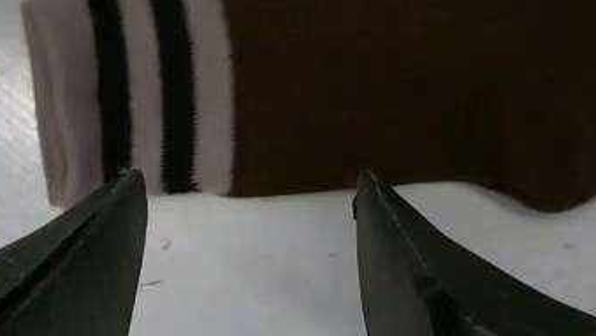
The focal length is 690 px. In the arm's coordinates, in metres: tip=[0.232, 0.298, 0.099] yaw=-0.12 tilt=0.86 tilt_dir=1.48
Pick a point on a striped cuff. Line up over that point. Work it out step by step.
Striped cuff: at (130, 58)
Spot straight below the gripper: (269, 158)
Offset right in the picture ≈ -0.046 m
Offset up in the picture ≈ 0.034 m
Picture right, in the arm's axes = (cos(yaw), sin(yaw)) = (cos(-0.12), sin(-0.12)) = (0.993, -0.120)
Picture up, in the arm's axes = (-sin(yaw), cos(yaw)) = (0.120, 0.993)
Move = offset right · picture right + offset up · picture up = -0.046 · (0.993, -0.120) + 0.034 · (0.120, 0.993) = (-0.042, 0.039) m
New position = tip + move = (0.232, 0.298) + (-0.042, 0.039) = (0.190, 0.337) m
Length of the move = √((-0.042)² + 0.039²) = 0.057 m
Already lined up (within 0.02 m)? 0.057 ≥ 0.02, so no
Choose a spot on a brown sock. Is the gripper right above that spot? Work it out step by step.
Brown sock: at (498, 53)
Spot straight below the gripper: (269, 158)
Offset right in the picture ≈ 0.075 m
Offset up in the picture ≈ 0.035 m
Picture right, in the arm's axes = (cos(yaw), sin(yaw)) = (cos(-0.12), sin(-0.12)) = (0.993, -0.120)
Picture up, in the arm's axes = (-sin(yaw), cos(yaw)) = (0.120, 0.993)
Move = offset right · picture right + offset up · picture up = 0.075 · (0.993, -0.120) + 0.035 · (0.120, 0.993) = (0.079, 0.026) m
New position = tip + move = (0.232, 0.298) + (0.079, 0.026) = (0.311, 0.324) m
Length of the move = √(0.079² + 0.026²) = 0.083 m
Lined up (within 0.02 m)? 0.083 ≥ 0.02, so no
